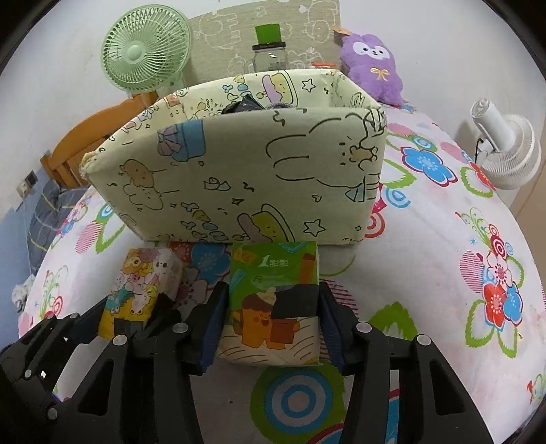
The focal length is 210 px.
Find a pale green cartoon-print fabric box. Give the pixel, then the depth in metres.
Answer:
[239,178], 0.105 metres

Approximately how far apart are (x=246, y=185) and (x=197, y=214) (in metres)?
0.044

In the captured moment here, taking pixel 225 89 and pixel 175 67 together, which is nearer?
pixel 225 89

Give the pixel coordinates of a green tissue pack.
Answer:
(273,296)

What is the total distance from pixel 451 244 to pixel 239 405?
0.196m

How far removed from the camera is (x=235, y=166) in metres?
0.099

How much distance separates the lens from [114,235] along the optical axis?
0.641 ft

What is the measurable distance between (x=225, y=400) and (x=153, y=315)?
0.218ft

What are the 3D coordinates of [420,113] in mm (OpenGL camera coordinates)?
(332, 267, -321)

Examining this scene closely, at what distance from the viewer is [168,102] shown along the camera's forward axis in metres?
0.185

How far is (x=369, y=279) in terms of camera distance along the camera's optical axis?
0.128 meters

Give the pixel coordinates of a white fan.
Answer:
[508, 150]

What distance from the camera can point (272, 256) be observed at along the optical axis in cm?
12.0

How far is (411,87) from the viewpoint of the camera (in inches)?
15.81

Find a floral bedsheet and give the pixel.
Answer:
[460, 273]

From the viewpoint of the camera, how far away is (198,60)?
1.368 ft

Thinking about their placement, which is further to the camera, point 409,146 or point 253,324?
point 409,146

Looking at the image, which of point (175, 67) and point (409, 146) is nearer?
point (409, 146)

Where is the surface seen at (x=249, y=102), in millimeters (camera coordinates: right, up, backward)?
(-17, 105, -145)

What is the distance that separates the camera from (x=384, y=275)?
0.127 meters

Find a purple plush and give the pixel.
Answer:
[372,65]

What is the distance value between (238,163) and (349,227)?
77 mm
